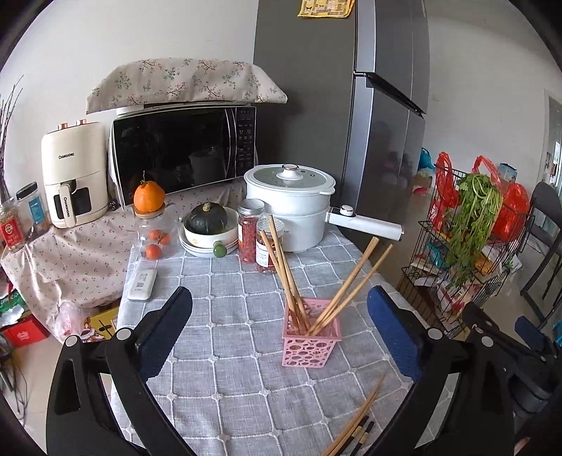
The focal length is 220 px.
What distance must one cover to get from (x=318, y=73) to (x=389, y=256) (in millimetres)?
963

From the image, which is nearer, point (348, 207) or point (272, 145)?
point (348, 207)

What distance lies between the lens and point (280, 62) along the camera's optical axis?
692 mm

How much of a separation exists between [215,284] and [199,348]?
16.1 centimetres

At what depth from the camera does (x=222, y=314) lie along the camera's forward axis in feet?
1.25

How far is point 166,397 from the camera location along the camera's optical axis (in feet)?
0.71

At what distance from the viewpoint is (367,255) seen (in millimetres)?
271

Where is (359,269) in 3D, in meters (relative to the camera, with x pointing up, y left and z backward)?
(-0.055, -0.105, -0.274)

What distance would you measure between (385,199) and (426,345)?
0.93 m

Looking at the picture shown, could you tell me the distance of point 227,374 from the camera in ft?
0.91

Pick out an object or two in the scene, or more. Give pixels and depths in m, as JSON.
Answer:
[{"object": "squash", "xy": [207, 228], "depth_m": 0.502}, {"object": "pink perforated holder", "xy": [311, 346], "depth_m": 0.262}, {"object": "grey checked tablecloth", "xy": [228, 368], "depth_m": 0.286}, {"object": "white pot", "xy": [292, 207], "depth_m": 0.484}, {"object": "microwave", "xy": [183, 154], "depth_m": 0.552}]

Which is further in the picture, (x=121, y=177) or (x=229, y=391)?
(x=121, y=177)

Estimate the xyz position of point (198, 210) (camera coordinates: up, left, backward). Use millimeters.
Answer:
(47, 206, -518)

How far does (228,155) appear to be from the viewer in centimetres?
64.8

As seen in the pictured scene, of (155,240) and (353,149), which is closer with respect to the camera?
(155,240)

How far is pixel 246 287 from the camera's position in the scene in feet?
1.48

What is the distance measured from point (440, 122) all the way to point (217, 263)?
283.7 centimetres

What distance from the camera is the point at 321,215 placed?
532 mm
